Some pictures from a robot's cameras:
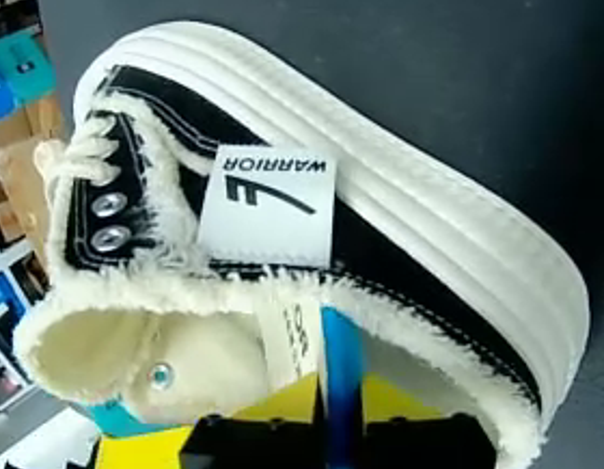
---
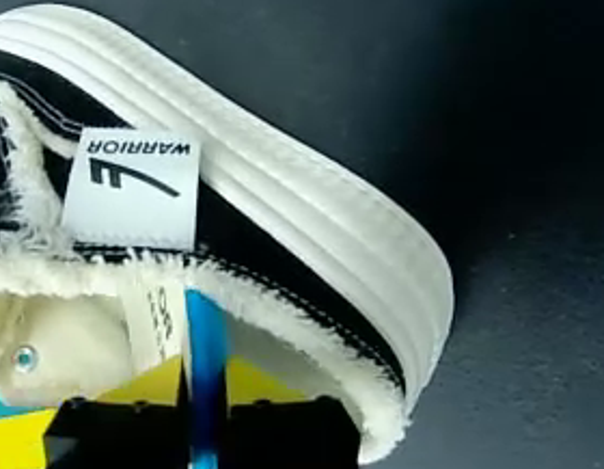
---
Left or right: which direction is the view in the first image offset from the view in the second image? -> left
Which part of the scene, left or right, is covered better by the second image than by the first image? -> right
